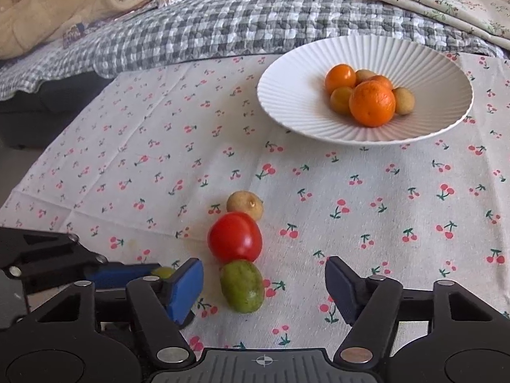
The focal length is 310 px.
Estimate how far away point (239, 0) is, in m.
0.48
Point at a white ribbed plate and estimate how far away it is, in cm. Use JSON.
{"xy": [299, 107], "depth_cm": 29.3}
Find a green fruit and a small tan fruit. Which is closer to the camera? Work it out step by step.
Green fruit: pixel (241, 286), depth ~ 18.3 cm
Small tan fruit: pixel (244, 204), depth ~ 23.1 cm
Depths: 18.3 < 23.1
Closer to the camera: green fruit
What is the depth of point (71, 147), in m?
0.40
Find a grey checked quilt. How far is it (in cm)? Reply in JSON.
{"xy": [222, 10], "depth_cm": 47.1}
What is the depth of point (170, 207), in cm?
27.4
